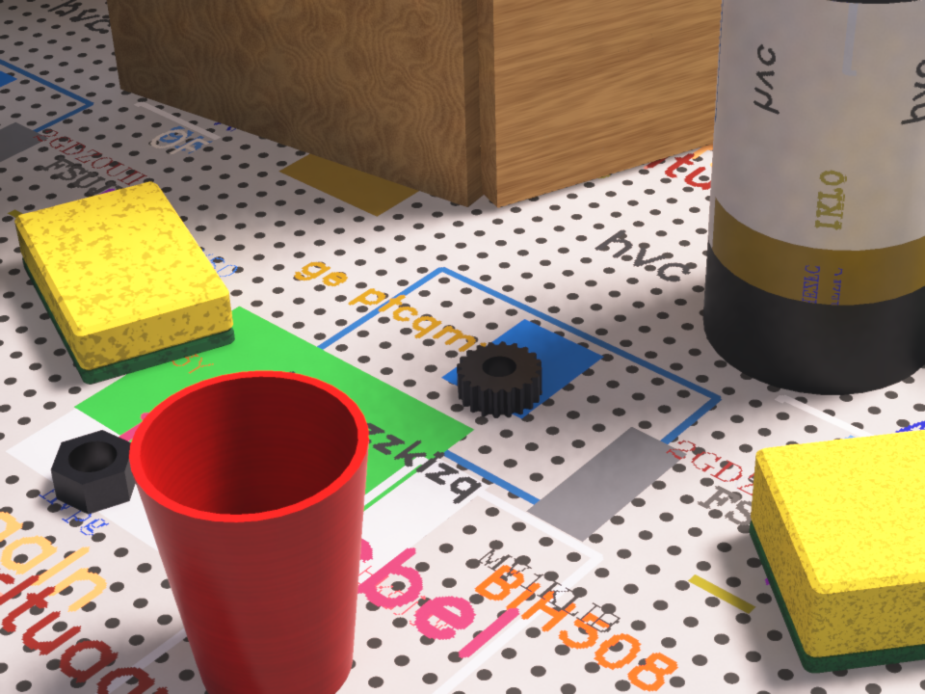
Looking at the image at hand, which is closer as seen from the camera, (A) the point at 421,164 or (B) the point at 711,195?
(B) the point at 711,195

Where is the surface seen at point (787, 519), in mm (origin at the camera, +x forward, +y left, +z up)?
(563, -99, -53)

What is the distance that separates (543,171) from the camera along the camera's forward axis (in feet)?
2.542

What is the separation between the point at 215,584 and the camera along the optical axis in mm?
511

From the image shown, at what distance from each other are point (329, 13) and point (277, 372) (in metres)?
0.269

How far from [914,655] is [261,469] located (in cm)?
20.6

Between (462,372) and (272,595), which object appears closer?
(272,595)

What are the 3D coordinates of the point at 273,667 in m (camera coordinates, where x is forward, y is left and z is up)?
(0.534, 0.055, -0.093)

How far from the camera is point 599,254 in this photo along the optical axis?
74.8 centimetres

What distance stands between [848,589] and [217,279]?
27.6cm

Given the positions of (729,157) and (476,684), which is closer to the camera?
(476,684)

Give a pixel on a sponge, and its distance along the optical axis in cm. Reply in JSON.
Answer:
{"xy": [124, 281], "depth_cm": 69.7}

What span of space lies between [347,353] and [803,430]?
173 millimetres

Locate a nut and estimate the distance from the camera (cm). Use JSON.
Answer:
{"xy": [93, 471], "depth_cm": 62.5}

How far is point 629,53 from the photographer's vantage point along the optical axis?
0.763 metres

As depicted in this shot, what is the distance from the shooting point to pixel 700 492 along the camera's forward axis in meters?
0.628

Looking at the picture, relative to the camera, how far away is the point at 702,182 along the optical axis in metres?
0.791

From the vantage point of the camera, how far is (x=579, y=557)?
0.603 m

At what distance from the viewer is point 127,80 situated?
868 mm
